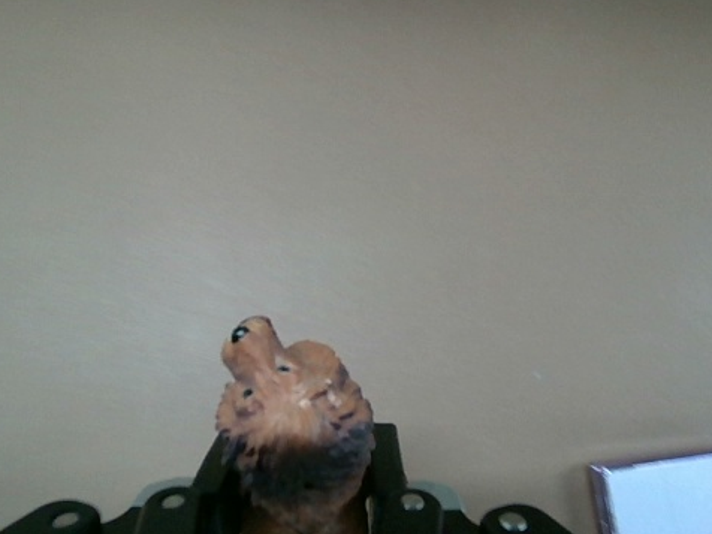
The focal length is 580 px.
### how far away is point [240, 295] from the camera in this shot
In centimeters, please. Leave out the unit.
29.7

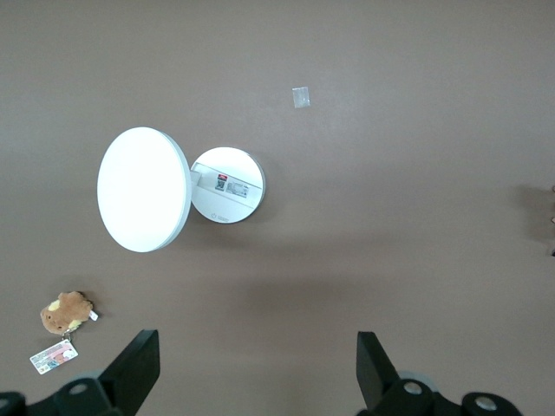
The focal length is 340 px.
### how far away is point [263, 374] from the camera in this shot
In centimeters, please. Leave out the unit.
58.7

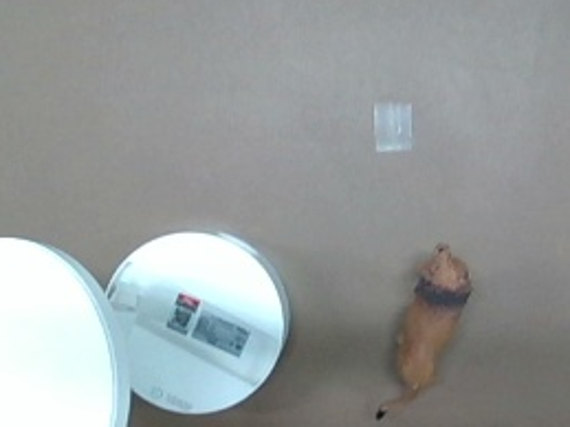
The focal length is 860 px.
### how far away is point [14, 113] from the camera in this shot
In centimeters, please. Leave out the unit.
58.2

